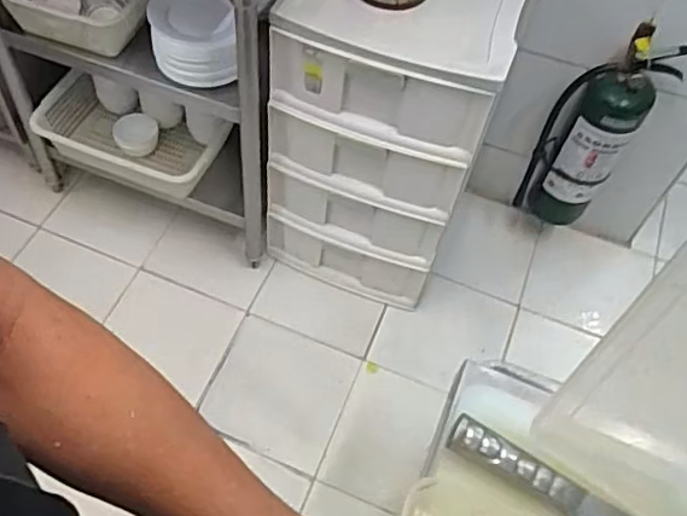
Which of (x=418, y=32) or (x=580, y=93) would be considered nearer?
(x=418, y=32)

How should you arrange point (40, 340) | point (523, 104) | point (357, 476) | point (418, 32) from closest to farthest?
point (40, 340)
point (418, 32)
point (357, 476)
point (523, 104)

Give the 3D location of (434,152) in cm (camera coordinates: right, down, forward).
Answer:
(15.8, -18.8, 122.0)

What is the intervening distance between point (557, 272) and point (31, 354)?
4.947ft

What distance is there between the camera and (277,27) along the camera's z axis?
1112mm

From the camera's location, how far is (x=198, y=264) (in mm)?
1654

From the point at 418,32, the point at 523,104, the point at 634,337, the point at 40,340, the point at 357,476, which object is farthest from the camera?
the point at 523,104

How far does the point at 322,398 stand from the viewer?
1.518 meters

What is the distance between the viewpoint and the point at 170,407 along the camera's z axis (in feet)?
1.255

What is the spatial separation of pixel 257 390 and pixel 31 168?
2.824ft

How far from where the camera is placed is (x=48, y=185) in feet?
5.680

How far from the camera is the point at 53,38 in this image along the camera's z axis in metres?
1.319

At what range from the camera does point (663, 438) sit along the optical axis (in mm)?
525

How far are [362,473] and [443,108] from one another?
30.16 inches

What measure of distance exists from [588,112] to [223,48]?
762 mm

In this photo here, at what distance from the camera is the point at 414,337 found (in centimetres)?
164.2

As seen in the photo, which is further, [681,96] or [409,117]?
[681,96]

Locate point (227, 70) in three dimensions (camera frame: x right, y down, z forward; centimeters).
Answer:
(-22.0, -35.1, 125.2)

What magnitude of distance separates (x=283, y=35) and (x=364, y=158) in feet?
0.942

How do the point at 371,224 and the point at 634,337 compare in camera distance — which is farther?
the point at 371,224

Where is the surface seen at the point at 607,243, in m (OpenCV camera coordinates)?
(0.643, -0.036, 1.714)

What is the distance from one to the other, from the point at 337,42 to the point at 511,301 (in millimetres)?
852

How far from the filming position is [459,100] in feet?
3.629
